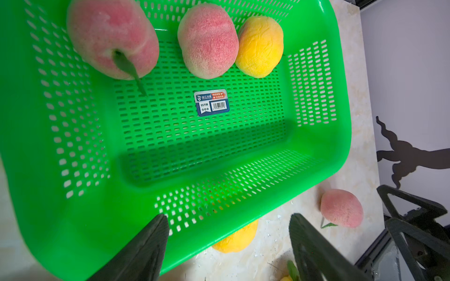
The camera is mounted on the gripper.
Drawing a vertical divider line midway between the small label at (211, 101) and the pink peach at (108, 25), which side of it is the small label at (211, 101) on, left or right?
Right.
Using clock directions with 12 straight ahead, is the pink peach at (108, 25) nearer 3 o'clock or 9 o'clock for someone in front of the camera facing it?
3 o'clock.
